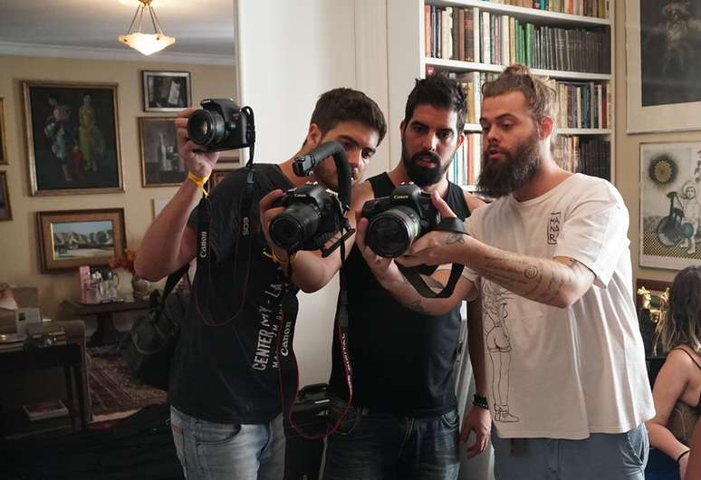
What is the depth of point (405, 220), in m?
1.127
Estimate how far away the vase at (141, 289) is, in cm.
594.5
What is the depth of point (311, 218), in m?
1.170
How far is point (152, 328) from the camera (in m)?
1.433
